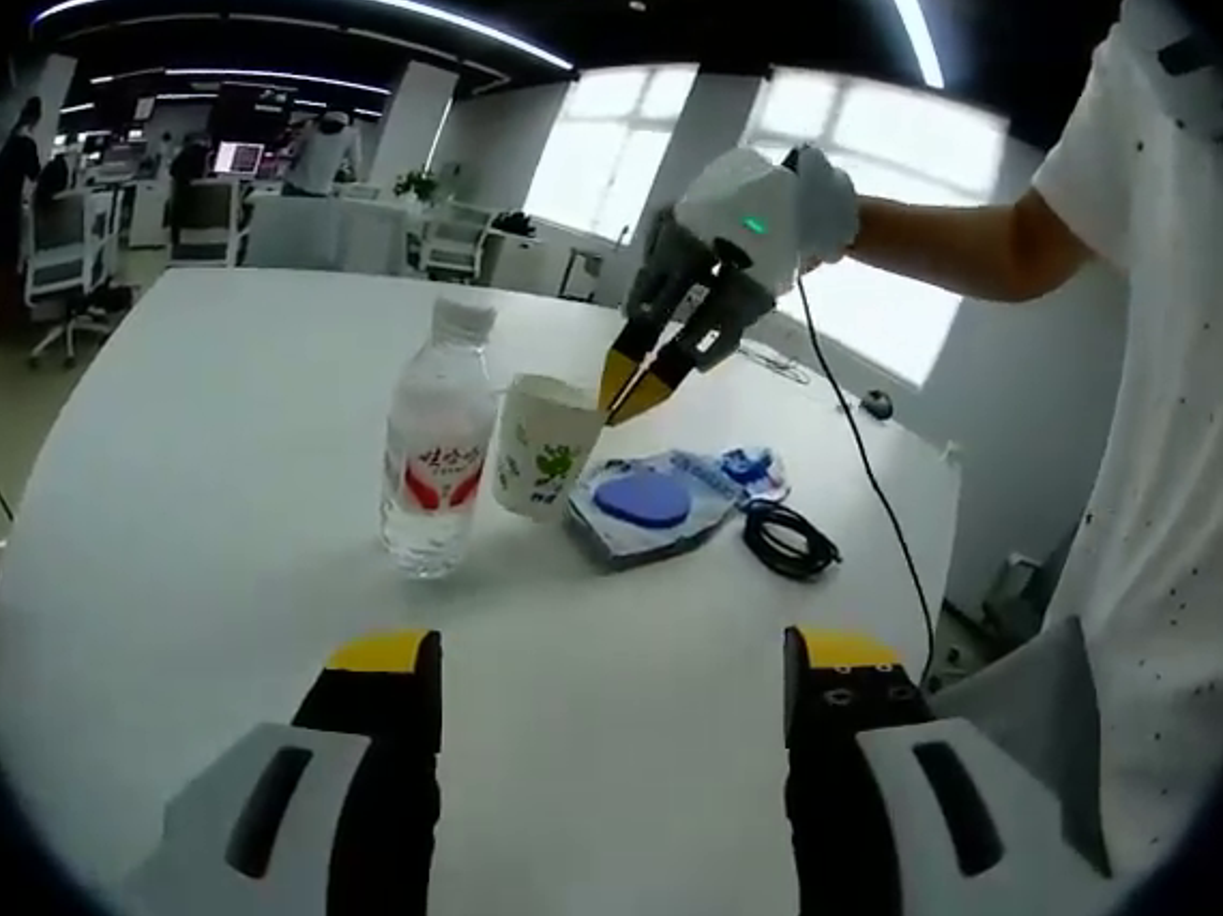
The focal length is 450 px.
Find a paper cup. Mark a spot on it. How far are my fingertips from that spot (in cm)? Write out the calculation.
Where the fingertips would meet: pixel (604, 608), depth ≈ 12.4 cm
Paper cup: pixel (550, 419), depth ≈ 26.2 cm
Ahead = object depth − fingertip depth = 26.2 − 12.4 = 13.8 cm
Right of the fingertips ≈ -3.4 cm
Down from the fingertips ≈ -6.0 cm
Total distance = √(ahead² + right² + down²) = √(13.8² + (-3.4)² + (-6.0)²) = 15.4 cm
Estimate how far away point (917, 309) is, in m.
1.990
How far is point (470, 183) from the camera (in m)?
5.068
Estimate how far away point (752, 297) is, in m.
0.253
